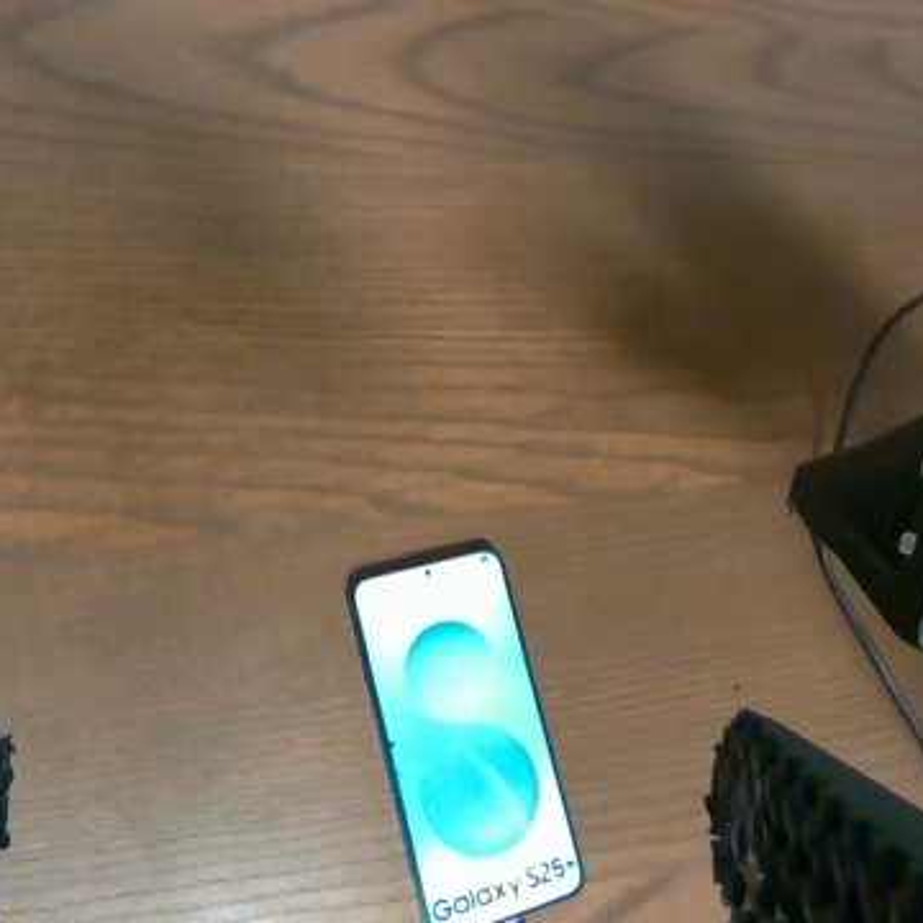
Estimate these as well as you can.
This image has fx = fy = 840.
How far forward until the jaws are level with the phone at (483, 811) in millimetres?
About 189 mm.
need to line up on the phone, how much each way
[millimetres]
Right: 51 mm and down: 225 mm.
